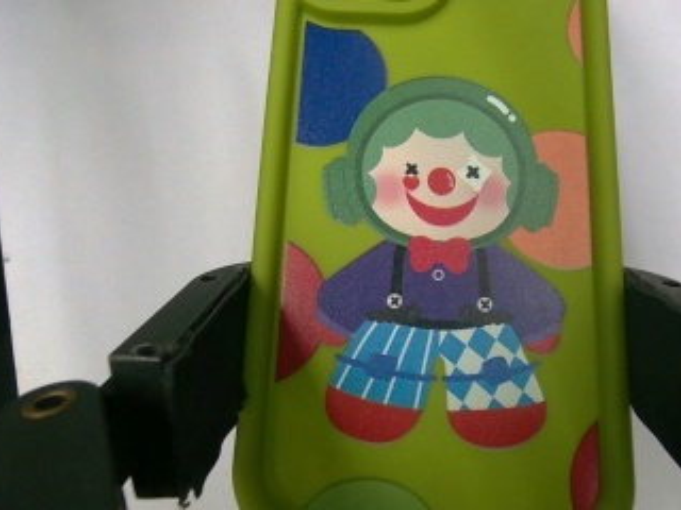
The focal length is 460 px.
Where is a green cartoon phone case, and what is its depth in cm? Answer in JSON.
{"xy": [437, 377], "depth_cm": 7.7}
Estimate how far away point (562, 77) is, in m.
0.088
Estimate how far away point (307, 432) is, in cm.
7.6
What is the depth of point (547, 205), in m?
0.083
